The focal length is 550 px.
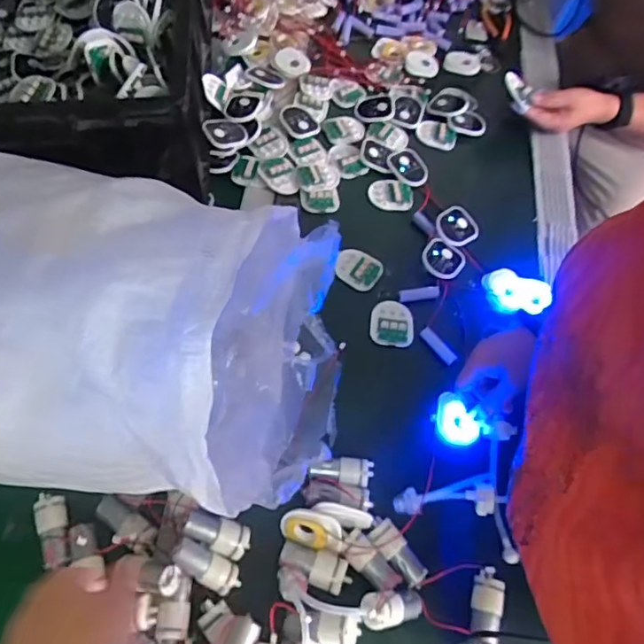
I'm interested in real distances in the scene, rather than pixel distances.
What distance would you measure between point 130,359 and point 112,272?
0.066 metres

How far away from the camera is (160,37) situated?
63.2 centimetres

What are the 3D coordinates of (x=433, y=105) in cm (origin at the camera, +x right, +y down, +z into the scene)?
(17.1, -33.3, 84.2)

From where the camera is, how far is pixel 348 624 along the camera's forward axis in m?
0.474

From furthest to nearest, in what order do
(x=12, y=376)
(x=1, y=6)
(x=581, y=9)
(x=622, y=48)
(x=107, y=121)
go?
(x=581, y=9) > (x=622, y=48) > (x=1, y=6) > (x=107, y=121) > (x=12, y=376)

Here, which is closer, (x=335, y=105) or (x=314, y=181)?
(x=314, y=181)

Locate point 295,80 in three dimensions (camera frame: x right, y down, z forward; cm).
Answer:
(-4.0, -36.5, 82.4)

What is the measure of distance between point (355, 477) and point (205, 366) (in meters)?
0.238

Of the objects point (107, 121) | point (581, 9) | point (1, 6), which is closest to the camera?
point (107, 121)

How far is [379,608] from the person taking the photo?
46.3 cm

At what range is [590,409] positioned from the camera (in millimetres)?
322

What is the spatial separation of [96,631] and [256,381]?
0.294m

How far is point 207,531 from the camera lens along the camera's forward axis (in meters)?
0.497

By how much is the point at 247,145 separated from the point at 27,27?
0.315m

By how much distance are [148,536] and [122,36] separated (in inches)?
21.29

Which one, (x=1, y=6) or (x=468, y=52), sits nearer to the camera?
(x=1, y=6)

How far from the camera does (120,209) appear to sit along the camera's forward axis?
444mm

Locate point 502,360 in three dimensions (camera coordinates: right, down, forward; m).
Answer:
(0.174, 0.037, 0.534)

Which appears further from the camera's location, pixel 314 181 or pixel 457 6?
pixel 457 6

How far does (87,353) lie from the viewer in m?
0.389

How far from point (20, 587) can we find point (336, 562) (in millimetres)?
415

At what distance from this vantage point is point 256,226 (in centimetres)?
45.4

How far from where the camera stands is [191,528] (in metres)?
0.493
